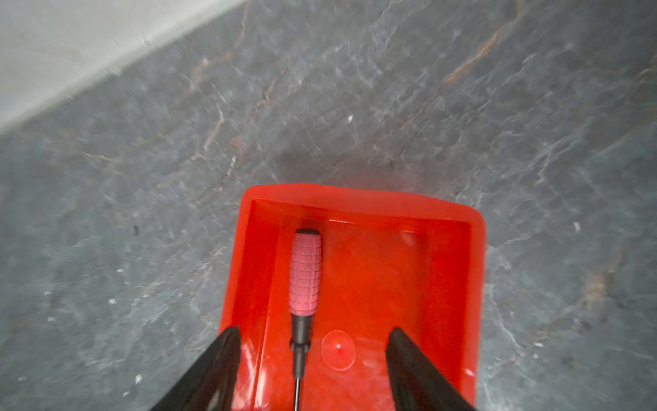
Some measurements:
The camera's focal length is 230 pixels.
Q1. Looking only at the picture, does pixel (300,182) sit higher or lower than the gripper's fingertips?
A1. higher

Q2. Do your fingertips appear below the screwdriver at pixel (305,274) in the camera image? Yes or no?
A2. yes

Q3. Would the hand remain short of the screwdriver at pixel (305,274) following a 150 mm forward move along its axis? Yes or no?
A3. no

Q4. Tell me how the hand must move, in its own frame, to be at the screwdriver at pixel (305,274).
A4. left 7 mm; down 27 mm; forward 62 mm

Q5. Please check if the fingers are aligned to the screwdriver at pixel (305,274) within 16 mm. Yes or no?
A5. no

